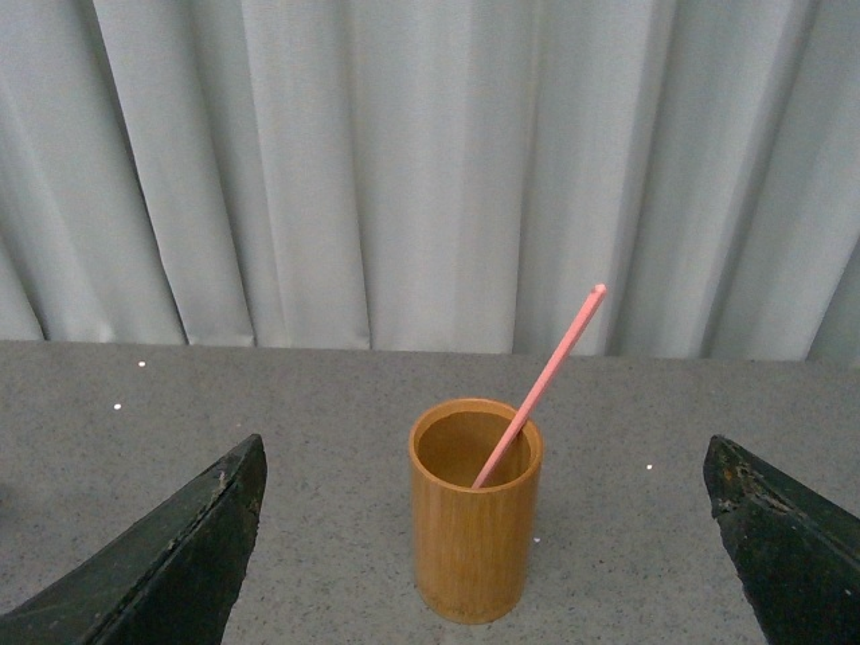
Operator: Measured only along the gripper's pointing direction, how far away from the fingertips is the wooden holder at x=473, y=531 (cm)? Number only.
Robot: 12.7
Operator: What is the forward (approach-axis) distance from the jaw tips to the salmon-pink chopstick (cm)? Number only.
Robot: 20.2
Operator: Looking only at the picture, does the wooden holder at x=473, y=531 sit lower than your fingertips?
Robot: yes
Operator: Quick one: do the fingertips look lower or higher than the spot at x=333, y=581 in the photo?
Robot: higher
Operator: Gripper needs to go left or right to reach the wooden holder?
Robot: right
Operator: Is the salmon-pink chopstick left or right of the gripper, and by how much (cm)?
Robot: 8.8 right
